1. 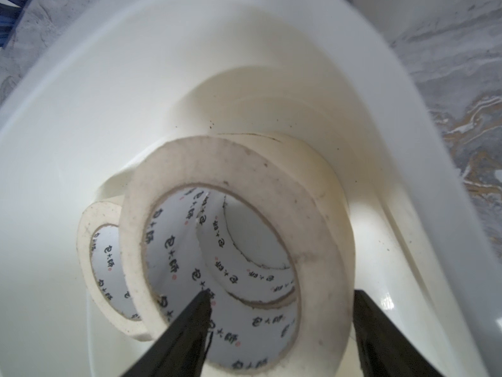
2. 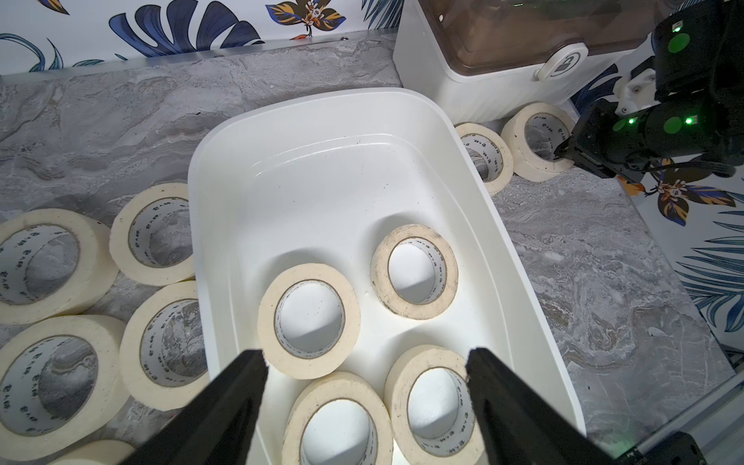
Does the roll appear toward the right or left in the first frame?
left
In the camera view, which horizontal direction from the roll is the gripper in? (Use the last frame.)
right
